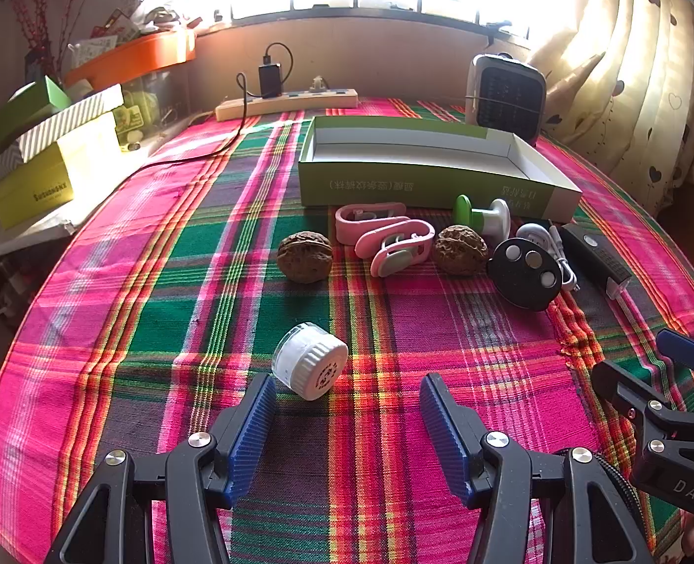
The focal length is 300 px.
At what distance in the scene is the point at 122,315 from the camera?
0.149 metres

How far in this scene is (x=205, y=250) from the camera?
0.624 ft

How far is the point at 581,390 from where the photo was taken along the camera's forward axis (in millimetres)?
114

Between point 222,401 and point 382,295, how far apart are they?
96 mm

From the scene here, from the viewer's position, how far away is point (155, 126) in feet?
1.514

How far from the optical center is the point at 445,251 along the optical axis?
160mm

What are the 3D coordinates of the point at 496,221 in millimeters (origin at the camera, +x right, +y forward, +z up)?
(95, 176, 40)

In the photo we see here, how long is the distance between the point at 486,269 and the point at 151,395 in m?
0.190

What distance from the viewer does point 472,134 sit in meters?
0.306

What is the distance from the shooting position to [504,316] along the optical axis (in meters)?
0.151

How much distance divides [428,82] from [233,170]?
53.7 centimetres

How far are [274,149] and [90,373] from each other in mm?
289

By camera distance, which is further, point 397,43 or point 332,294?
point 397,43

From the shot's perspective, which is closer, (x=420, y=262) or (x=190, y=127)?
(x=420, y=262)

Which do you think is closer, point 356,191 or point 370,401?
point 370,401

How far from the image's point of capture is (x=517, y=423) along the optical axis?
107 millimetres

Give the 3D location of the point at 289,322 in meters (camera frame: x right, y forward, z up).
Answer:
(-0.028, 0.148, -0.020)

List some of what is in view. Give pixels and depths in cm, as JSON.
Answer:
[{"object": "table", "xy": [446, 342], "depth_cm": 14.0}]
